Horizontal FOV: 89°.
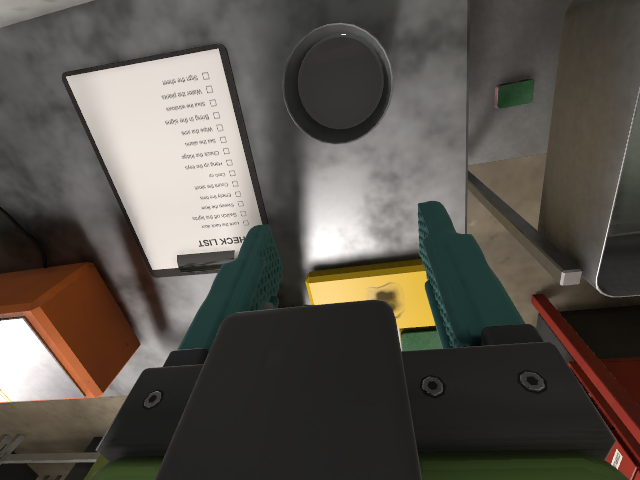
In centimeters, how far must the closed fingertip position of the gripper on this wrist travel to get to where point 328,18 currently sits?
32.6

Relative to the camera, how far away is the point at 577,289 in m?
1.50

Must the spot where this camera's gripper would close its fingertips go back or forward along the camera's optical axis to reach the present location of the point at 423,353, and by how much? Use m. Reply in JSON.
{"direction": "back", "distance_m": 0.089}

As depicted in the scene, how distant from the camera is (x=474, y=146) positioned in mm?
1044

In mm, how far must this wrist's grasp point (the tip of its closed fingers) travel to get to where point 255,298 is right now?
55

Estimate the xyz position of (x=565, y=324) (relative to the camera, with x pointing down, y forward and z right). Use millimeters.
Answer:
(350, 1339, 1018)

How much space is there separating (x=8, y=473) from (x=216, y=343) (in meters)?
4.06

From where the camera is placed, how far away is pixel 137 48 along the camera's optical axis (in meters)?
0.40

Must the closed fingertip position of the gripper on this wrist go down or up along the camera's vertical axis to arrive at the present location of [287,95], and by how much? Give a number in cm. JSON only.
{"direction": "up", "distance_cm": 13.6}

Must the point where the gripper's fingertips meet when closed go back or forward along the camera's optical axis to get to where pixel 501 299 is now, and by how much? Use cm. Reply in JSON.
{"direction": "back", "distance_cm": 6.9}

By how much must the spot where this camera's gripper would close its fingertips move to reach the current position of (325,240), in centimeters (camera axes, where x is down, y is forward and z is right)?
(0.2, 34.1, -0.4)

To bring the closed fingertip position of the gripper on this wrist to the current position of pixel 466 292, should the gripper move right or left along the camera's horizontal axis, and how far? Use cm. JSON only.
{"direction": "right", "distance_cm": 3.0}

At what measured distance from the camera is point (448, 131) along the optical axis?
0.41m

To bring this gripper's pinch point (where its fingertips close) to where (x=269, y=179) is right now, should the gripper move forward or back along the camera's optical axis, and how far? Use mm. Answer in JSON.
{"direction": "forward", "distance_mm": 304}

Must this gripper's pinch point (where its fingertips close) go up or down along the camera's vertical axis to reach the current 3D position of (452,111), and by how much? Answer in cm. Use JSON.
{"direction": "up", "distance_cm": 15.8}

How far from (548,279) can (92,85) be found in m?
1.76

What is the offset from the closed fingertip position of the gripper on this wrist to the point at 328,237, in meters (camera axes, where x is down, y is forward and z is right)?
(-0.003, 0.338, 0.001)

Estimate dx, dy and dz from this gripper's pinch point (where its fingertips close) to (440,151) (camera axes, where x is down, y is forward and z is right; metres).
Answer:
(-0.115, 0.265, 0.145)

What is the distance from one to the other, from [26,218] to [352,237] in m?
0.53

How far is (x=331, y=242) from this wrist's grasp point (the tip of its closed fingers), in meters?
0.34
